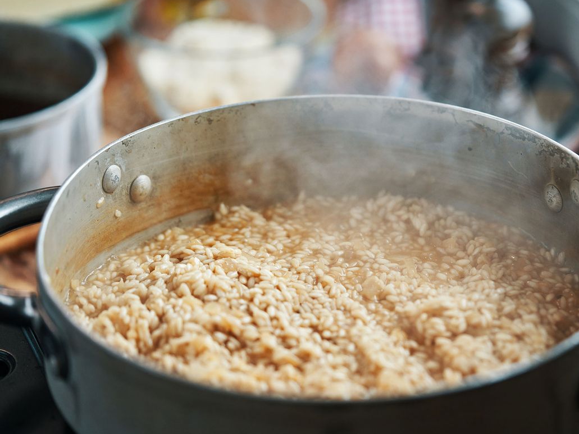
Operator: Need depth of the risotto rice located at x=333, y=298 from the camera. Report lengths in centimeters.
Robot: Approximately 53.2 cm.
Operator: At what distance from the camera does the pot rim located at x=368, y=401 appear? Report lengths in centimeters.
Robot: Approximately 39.4 cm.
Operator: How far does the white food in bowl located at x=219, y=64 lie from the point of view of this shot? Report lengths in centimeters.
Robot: Approximately 81.7 cm.
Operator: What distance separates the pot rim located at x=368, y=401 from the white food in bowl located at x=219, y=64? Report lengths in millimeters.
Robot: Approximately 473 mm.
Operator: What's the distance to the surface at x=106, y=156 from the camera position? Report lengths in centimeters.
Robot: Approximately 52.1 cm.
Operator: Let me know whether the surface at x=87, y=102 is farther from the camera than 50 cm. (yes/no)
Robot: Yes.
